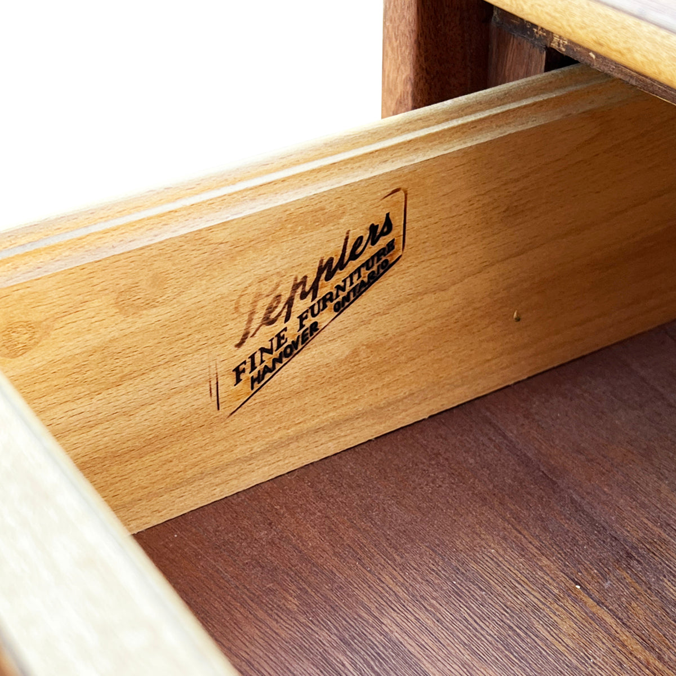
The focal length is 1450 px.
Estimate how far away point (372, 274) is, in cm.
34.4
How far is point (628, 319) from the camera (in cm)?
40.6
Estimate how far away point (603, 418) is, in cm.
38.4
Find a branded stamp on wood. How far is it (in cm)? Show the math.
Position in the image: (312, 301)
Opposite edges: (215, 401), (405, 208)
Size in pixels = sqrt((405 - 215)^2 + (401 - 208)^2) = 271 px
Real size: about 6.3 cm
Distance from the camera = focal length * real size / size in pixels = 1450 * 6.3 / 271 = 33.7 cm
